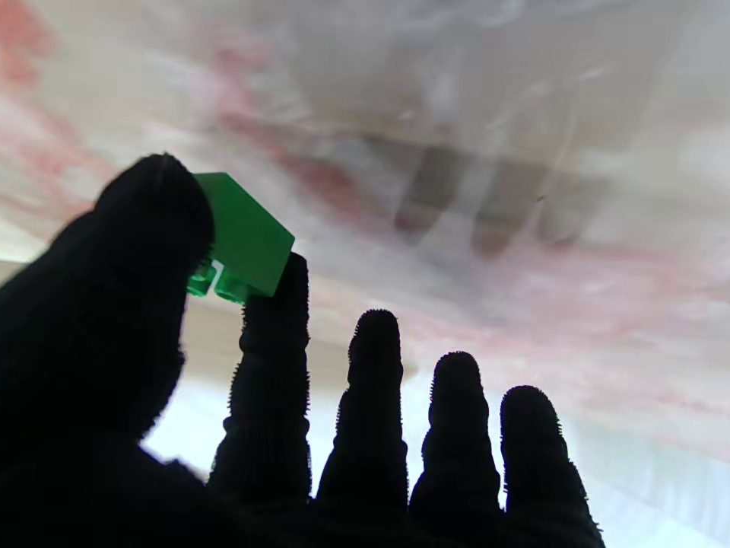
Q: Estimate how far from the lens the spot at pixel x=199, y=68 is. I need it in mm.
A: Estimated at 106 millimeters.
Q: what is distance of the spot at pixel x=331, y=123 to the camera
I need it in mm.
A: It's 112 millimeters away.
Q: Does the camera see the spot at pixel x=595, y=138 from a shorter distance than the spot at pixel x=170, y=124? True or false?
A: True
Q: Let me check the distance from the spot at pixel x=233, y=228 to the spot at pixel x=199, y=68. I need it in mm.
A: Straight line: 43 millimeters.
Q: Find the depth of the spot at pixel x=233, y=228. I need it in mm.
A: 107 millimeters, roughly.
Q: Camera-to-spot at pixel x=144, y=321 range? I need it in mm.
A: That's 61 millimeters.
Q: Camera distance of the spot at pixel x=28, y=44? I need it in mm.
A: I'd estimate 117 millimeters.
